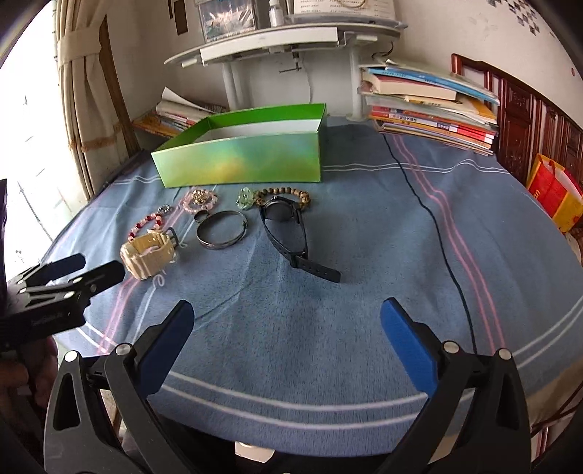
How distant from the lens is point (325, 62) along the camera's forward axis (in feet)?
1.579

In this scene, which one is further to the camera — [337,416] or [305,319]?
[305,319]

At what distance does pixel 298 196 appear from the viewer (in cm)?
27.6

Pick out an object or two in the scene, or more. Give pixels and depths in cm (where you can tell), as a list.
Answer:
- open green box (241, 160): 29.2 cm
- metal bangle (222, 230)
- white shelf stand (284, 40)
- black watch (292, 233): 23.1 cm
- cream watch (147, 253): 18.9 cm
- thin black cable (435, 222)

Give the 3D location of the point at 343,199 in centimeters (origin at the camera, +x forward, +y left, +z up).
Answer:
(26.3, -6.7, 4.4)

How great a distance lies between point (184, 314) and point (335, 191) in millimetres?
234

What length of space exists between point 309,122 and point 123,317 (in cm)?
45.0

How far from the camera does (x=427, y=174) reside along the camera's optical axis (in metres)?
0.288

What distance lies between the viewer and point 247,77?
0.545m

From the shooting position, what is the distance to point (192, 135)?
0.409 m

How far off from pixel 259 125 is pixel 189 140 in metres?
0.152

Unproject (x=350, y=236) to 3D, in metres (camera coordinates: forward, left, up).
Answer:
(0.218, -0.062, 0.000)

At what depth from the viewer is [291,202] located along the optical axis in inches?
8.95

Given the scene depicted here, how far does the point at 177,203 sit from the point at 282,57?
51.8 cm

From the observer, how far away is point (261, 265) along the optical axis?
8.07 inches

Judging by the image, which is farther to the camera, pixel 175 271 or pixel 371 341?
pixel 175 271

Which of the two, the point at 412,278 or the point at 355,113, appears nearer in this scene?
the point at 412,278

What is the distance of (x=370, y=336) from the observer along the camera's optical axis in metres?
0.142
